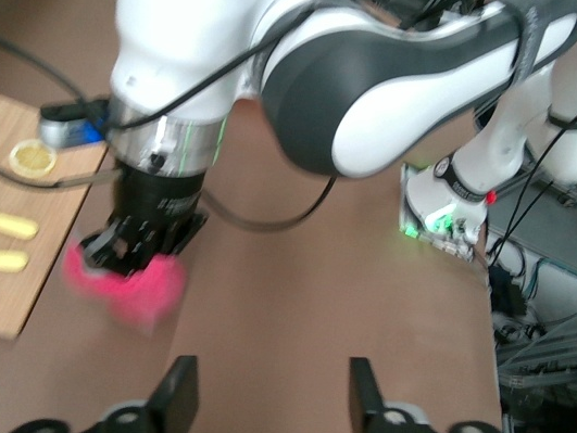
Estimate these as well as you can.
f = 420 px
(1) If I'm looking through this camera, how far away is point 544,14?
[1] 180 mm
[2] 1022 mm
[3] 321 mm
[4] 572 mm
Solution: [3]
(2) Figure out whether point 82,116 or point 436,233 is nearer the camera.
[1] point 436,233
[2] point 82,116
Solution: [2]
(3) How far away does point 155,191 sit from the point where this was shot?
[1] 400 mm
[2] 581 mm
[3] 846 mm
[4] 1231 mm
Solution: [1]
